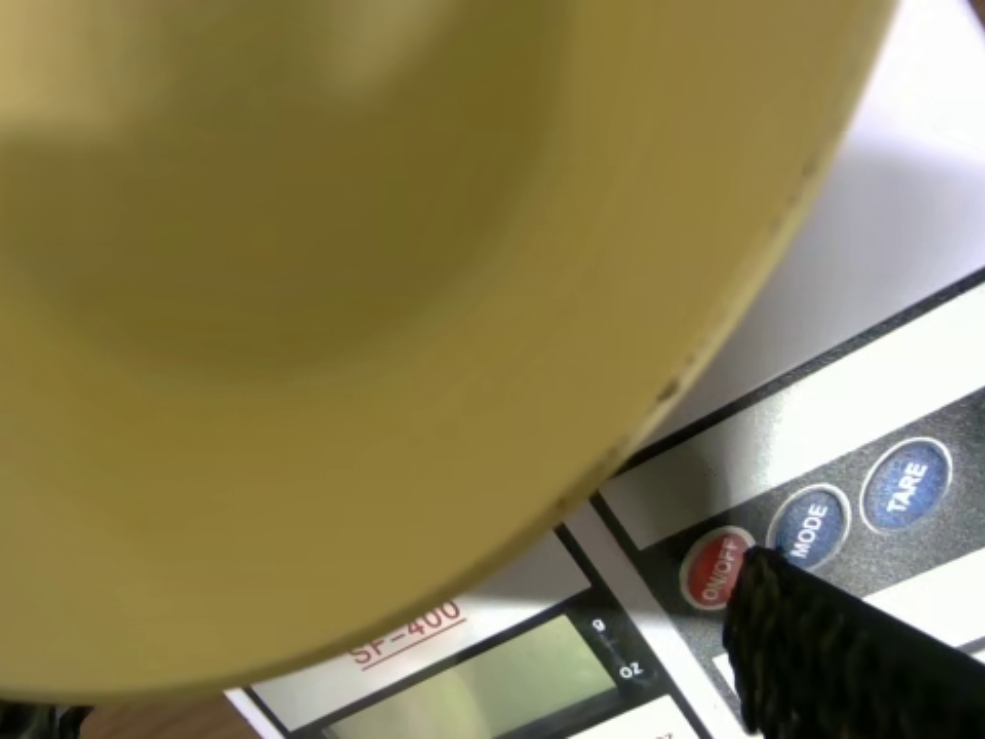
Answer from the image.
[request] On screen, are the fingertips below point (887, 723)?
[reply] No.
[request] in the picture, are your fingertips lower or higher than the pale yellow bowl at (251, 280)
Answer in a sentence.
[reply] In the picture, the fingertips appear lower than the pale yellow bowl at (251, 280).
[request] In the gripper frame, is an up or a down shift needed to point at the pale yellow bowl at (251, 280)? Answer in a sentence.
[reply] To aim directly at the pale yellow bowl at (251, 280), the end effector must shift, in its own frame, up.
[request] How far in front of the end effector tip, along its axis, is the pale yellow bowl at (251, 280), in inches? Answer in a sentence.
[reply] Projected onto the approach axis, the distance from the fingertips to the pale yellow bowl at (251, 280) comes to 0.7 inches.
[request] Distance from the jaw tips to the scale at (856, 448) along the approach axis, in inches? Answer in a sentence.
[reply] The scale at (856, 448) lies ahead of the gripper tips, along the gripper axis, by 0.5 inches.
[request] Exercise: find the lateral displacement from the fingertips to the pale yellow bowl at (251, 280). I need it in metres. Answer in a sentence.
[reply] The left/right displacement of the pale yellow bowl at (251, 280) relative to the tool tip is 0.022 metres to the left.
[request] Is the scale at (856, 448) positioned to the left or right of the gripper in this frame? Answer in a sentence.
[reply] Relative to the end effector, the scale at (856, 448) falls on the right.
